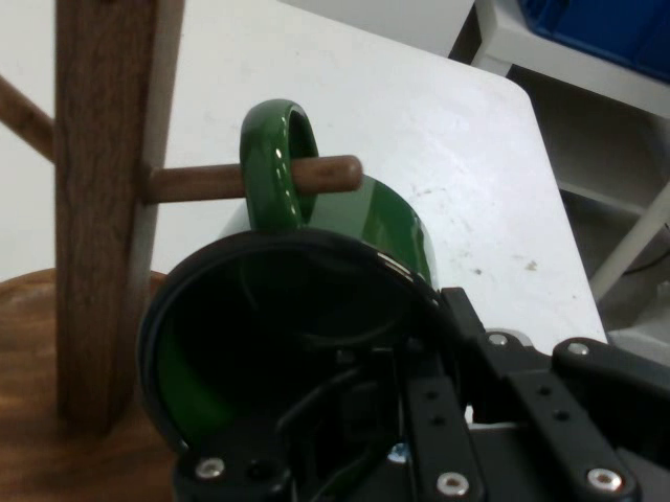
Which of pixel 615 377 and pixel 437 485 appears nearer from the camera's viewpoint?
pixel 437 485

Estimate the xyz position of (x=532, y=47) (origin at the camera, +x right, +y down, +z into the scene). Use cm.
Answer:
(32.0, -33.1, 104.0)

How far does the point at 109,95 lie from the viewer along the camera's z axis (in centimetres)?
14.8

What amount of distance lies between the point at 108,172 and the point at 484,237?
0.334 meters

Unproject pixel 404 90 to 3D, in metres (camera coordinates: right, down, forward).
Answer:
(0.062, -0.144, 0.570)

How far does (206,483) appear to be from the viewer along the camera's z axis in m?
0.106

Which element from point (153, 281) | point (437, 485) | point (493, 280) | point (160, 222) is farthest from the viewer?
point (493, 280)

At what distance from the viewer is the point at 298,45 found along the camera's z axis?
567mm

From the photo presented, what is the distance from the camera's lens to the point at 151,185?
170 millimetres

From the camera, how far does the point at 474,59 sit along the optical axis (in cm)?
109.6

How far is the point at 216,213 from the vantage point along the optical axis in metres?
0.387

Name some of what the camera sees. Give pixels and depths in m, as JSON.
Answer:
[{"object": "low peg", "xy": [324, 174], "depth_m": 0.165}]

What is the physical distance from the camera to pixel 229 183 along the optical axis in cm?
16.8

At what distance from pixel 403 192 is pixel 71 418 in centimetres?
28.3

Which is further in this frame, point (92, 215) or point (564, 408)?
point (92, 215)

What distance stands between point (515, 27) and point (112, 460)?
978mm

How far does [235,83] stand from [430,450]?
431 millimetres

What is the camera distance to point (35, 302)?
0.922 feet
